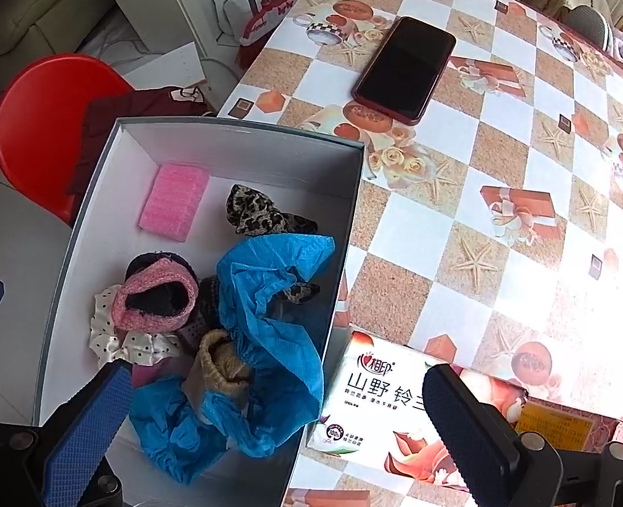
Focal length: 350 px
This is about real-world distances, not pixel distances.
Say how far the spot at pixel x=92, y=463 is from the spot at pixel x=388, y=438.
Answer:
Roughly 20.1 cm in a straight line.
Tell me the distance from the viewpoint to the spot at pixel x=265, y=55.
Answer:
36.9 cm, roughly.
If I'm looking through this camera, how far away is the spot at pixel x=397, y=336?
Answer:
Estimated at 29.8 cm.
The spot at pixel x=430, y=224 is how far from the camera?
Answer:
The spot at pixel x=430, y=224 sits about 31.8 cm away.
Between the spot at pixel x=433, y=200 and the spot at pixel x=92, y=463, what's closest to the camera?
Answer:
the spot at pixel x=92, y=463
Could you figure out which of the spot at pixel x=388, y=438 and the spot at pixel x=522, y=299 is farther away?
Answer:
The spot at pixel x=522, y=299, I'd say.
Distance of the spot at pixel x=433, y=200 relative to the spot at pixel x=397, y=336?
Answer:
13.1 cm or so.
